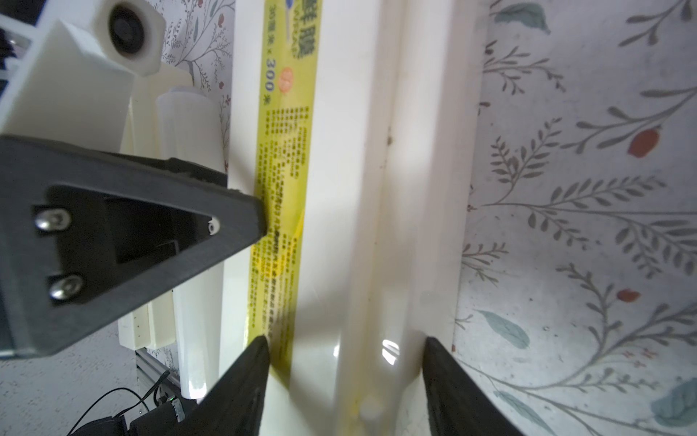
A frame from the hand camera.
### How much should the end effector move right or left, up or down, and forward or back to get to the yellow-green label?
left by 21 mm, up by 108 mm and forward by 49 mm

